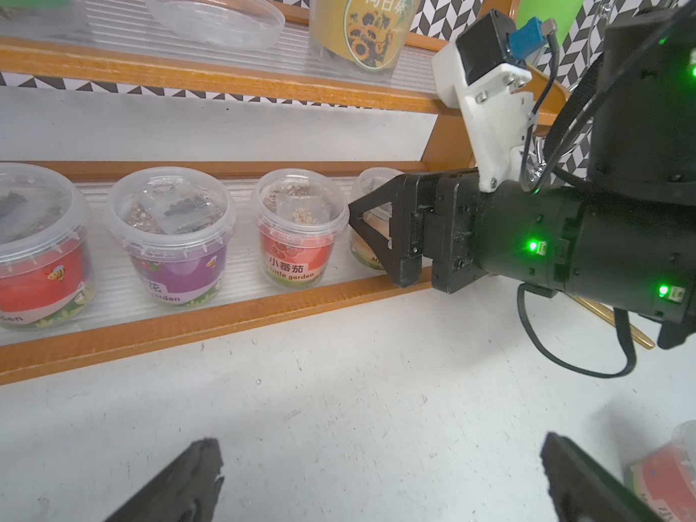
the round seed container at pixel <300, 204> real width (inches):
2.4
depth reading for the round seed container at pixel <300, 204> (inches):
9.9
